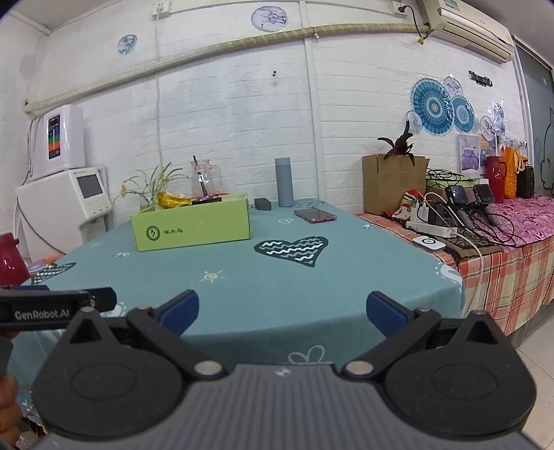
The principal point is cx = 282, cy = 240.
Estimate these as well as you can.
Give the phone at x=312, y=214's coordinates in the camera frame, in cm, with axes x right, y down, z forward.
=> (7.6, -4.6, 74.0)
